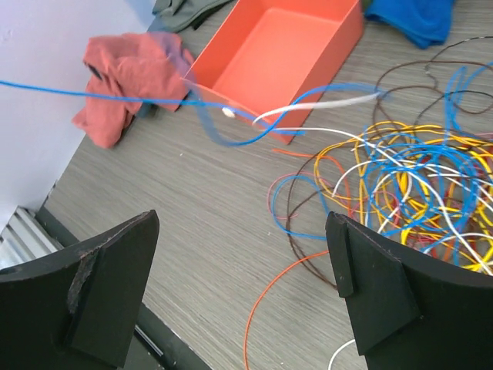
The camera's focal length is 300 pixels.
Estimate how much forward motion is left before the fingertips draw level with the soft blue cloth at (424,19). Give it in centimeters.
Approx. 28.4 centimeters.
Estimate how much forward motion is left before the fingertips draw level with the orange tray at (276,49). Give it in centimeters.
Approx. 37.5 centimeters.
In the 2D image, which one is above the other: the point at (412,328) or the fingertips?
The fingertips.
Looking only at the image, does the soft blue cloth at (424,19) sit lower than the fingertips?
Nope.
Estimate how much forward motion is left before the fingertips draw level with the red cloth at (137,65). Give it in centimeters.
Approx. 37.3 centimeters.
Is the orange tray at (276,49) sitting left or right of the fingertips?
Right.
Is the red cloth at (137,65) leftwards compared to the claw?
Yep.
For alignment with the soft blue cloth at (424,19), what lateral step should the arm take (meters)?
Right by 0.204 meters.
